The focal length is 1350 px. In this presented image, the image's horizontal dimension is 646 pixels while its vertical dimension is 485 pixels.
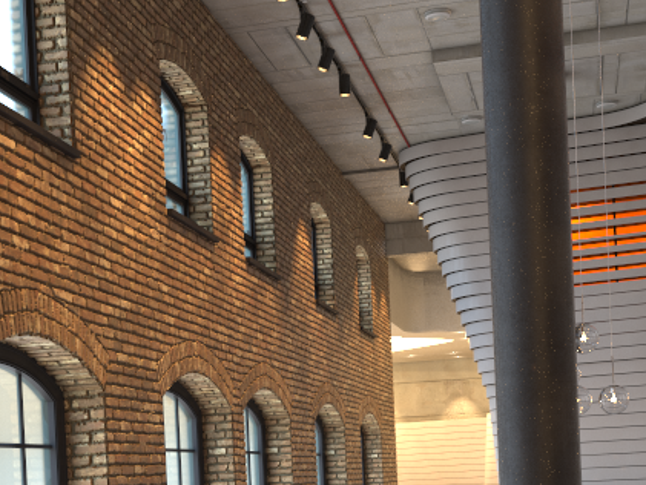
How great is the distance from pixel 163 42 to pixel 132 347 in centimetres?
305

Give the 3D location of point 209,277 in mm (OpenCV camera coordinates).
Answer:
(-1090, 325, 13178)

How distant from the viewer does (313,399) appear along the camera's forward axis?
58.5 ft

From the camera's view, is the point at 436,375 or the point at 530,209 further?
the point at 436,375

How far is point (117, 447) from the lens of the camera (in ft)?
32.8

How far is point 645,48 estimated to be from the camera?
52.1ft

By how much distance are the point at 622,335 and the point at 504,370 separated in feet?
42.1

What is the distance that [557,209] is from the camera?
6.48 metres

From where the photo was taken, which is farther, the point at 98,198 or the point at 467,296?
the point at 467,296

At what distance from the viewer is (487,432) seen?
113 feet

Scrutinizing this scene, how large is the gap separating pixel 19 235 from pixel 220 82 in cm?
585

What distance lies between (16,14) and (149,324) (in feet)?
8.88

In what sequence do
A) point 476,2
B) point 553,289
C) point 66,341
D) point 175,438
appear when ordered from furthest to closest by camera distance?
point 476,2
point 175,438
point 66,341
point 553,289

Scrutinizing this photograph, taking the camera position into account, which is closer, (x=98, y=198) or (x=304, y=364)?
(x=98, y=198)

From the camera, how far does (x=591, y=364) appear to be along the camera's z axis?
1898cm

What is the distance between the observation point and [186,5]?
1318cm

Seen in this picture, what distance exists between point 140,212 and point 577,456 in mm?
5684

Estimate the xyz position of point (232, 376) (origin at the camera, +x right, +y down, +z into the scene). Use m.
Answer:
(-0.90, 1.33, 13.66)

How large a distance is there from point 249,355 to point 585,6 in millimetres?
4890

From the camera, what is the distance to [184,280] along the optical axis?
1225 centimetres

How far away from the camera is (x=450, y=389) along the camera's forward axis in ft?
131

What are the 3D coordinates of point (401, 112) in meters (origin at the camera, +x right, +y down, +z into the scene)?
(0.99, -1.62, 18.32)

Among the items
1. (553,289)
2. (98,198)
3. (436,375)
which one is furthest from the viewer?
(436,375)
